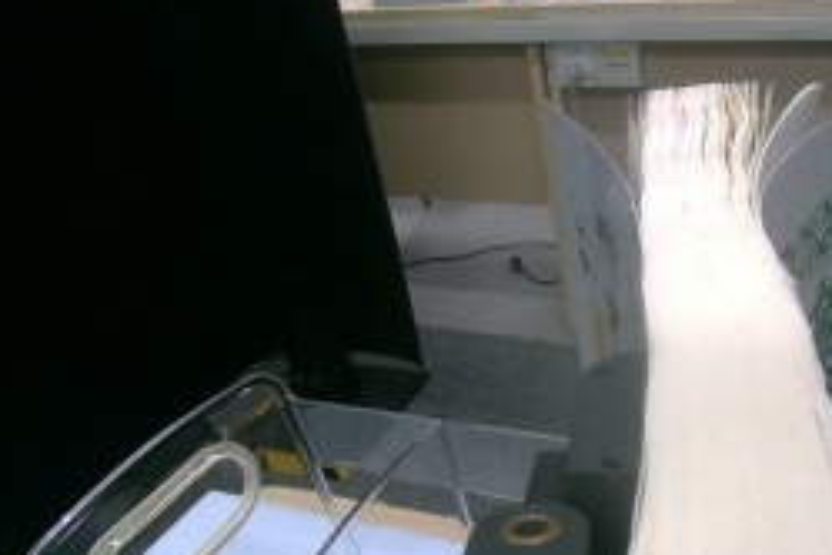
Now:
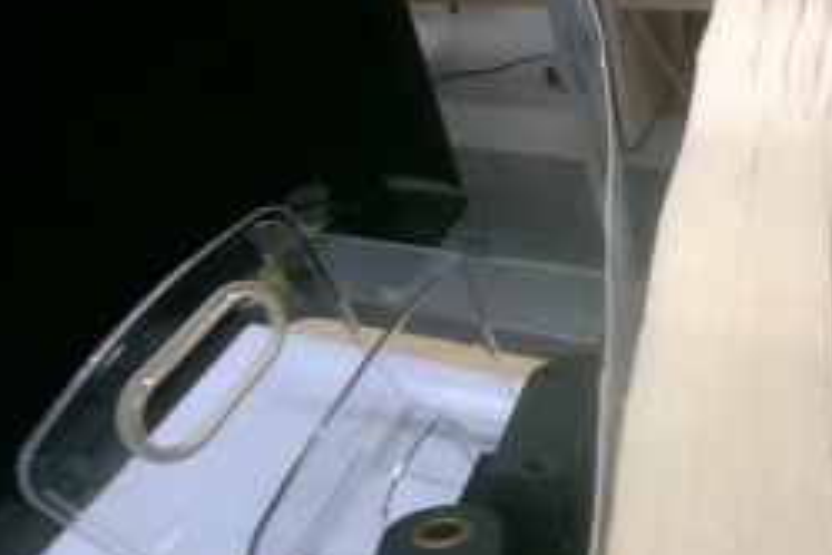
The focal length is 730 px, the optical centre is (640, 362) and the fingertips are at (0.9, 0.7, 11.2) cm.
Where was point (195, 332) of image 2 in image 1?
[170, 493]
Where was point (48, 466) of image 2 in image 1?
out of view
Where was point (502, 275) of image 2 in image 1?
[477, 443]
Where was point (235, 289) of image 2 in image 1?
[217, 450]
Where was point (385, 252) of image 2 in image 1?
[365, 418]
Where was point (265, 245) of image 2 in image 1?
[250, 409]
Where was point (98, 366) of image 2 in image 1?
[66, 527]
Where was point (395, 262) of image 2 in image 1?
[374, 429]
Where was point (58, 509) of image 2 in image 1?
out of view
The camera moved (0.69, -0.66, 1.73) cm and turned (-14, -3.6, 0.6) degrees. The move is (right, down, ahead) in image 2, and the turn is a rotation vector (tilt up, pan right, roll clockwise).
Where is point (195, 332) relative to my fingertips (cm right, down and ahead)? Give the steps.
Match in image 1: (170, 493)
Lens distortion: small
Corrected for the turn = (170, 493) rotated by (14, 3.6, -0.6) degrees = (239, 316)
Shift in x = 239 - 195 = 44 px
Pixels from centre = 239 - 640 = -401 px
Depth = (focal length × move right - pixels from centre × move ahead) / shift = (730 × 0.69 - (-401) × 1.73) / 44 = (503.7 - (-693.73)) / 44 = 1197.43 / 44 = 27.2 cm
Right of the camera ≈ -16.7 cm
Down from the camera ≈ -1.1 cm
From the fingertips = (right, down, depth) - fingertips = (-16.7, -1.1, 27.2) - (0.9, 0.7, 11.2) = (-17.6, -1.8, 16.0) cm
Between the fingers? no
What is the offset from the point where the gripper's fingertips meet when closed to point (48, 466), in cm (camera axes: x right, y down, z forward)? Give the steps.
Match in image 1: out of view, so can't triangulate
Depth ≈ 23.2 cm
Right of the camera ≈ -19.1 cm
Down from the camera ≈ 3.4 cm
From the fingertips = (right, down, depth) - fingertips = (-19.1, 3.4, 23.2) - (0.9, 0.7, 11.2) = (-20.0, 2.7, 12.0) cm
Between the fingers? no
